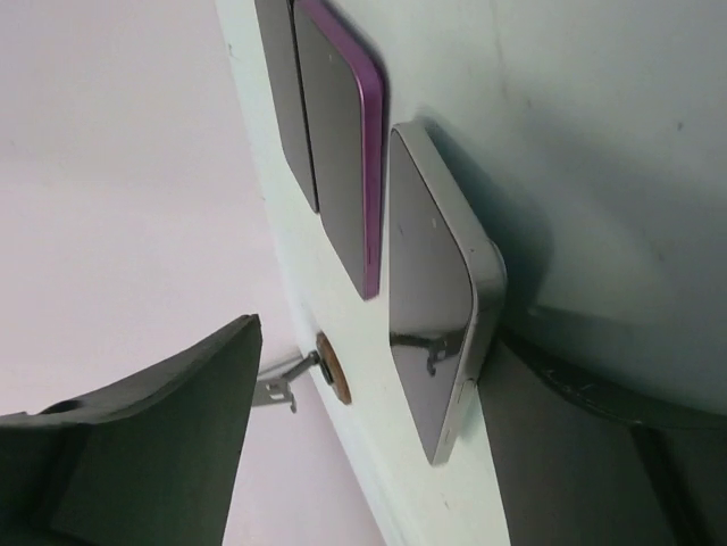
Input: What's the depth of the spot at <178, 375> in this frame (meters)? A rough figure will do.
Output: About 0.09 m
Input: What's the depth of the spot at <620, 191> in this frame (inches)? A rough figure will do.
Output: About 3 in
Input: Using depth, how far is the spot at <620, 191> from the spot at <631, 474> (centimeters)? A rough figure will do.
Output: About 5 cm
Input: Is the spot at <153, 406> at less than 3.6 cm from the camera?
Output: No
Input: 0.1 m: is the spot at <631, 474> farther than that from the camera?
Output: No
